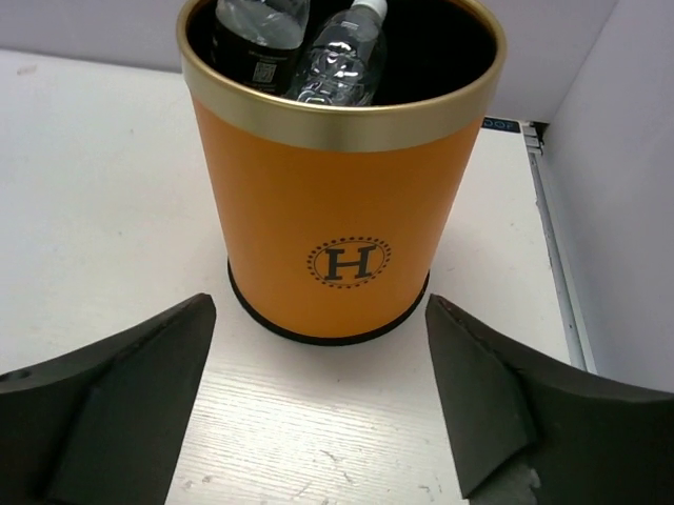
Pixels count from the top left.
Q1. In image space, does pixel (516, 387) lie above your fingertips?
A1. No.

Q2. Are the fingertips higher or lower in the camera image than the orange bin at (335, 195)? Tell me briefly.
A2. The fingertips are lower in the camera image.

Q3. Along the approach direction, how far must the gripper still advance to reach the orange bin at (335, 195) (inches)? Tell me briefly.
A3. The axial distance from the jaws to the orange bin at (335, 195) is 4.4 inches.

